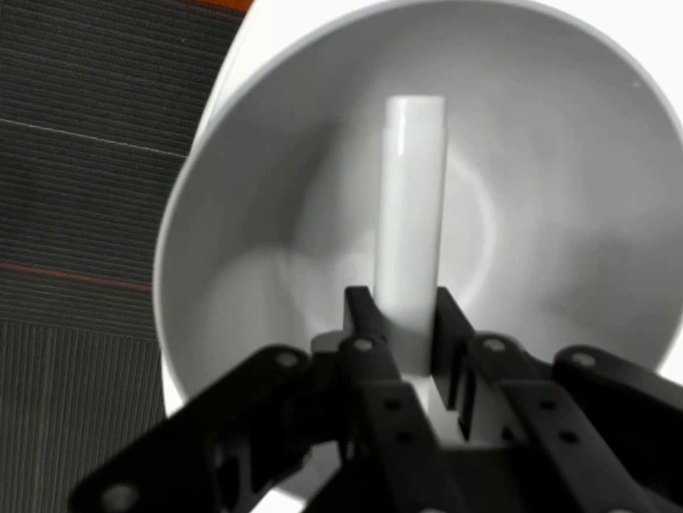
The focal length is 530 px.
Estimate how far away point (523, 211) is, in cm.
21.9
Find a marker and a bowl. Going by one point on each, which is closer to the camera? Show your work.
Marker: at (413, 197), depth ≈ 14.4 cm
Bowl: at (621, 175), depth ≈ 18.1 cm
Comparison: 14.4 < 18.1
Closer to the camera: marker
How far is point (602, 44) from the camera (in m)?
0.146
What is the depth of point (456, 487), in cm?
7.5
